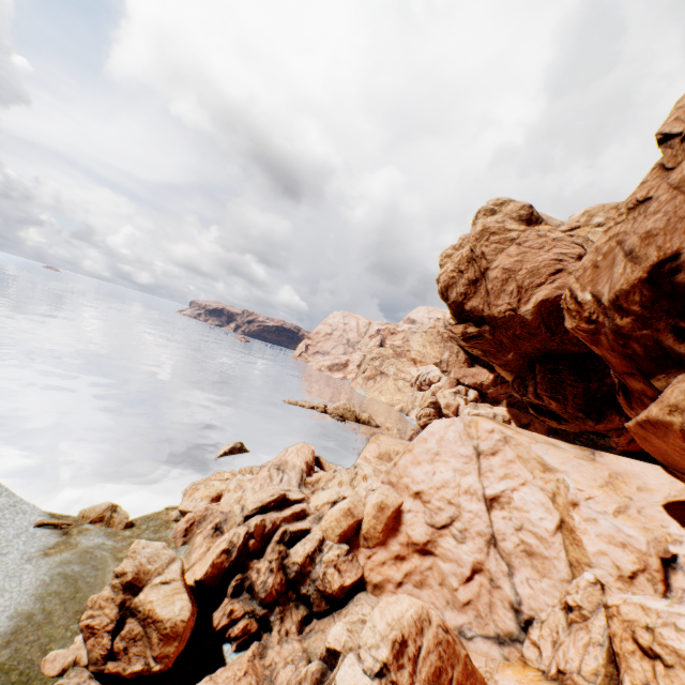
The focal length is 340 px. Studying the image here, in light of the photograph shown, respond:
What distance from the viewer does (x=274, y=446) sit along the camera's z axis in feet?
117

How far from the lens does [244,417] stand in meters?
42.4

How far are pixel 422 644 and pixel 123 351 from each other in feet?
213

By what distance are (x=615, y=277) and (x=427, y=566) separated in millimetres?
12075

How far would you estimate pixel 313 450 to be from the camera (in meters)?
19.9

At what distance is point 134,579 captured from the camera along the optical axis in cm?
1102

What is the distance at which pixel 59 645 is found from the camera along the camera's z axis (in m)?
10.4

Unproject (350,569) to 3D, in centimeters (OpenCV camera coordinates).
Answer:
(32, 893, 1345)

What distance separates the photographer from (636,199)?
12078 millimetres

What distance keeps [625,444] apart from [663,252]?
41133 millimetres

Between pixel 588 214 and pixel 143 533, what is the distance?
57.0 metres

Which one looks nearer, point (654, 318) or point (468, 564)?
point (654, 318)

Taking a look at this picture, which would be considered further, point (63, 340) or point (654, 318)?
point (63, 340)

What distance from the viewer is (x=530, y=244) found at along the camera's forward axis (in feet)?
130

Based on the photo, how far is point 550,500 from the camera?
38.2 feet

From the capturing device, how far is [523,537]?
459 inches

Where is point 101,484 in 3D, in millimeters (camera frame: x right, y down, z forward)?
(-14534, 8540, 20625)

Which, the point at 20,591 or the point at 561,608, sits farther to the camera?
the point at 20,591

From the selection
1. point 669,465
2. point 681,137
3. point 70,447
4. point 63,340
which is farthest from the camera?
point 63,340

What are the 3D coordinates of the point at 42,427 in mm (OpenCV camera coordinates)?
(-22106, 6265, 25219)

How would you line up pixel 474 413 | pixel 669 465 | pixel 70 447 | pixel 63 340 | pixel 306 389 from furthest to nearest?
pixel 306 389
pixel 474 413
pixel 63 340
pixel 70 447
pixel 669 465

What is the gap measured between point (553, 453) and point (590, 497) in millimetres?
1807

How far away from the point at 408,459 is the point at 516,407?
7221cm
